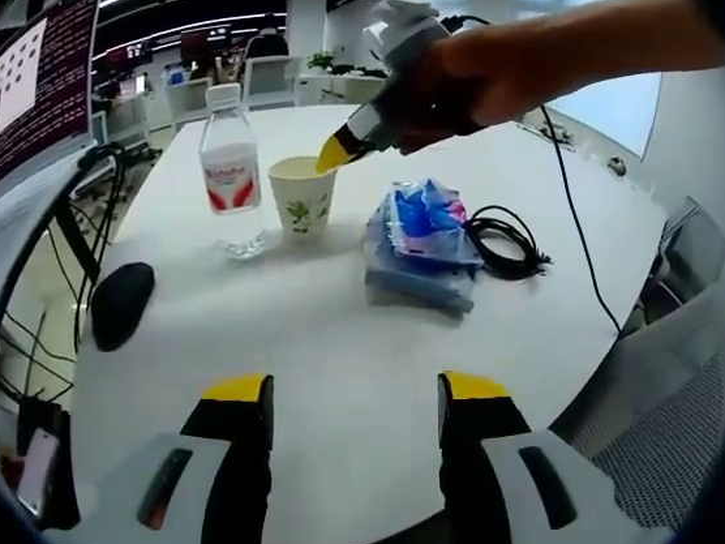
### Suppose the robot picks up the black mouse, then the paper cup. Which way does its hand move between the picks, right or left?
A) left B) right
B)

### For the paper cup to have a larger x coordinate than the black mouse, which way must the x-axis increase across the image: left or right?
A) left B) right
B)

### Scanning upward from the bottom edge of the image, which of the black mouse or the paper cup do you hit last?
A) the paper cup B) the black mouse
A)

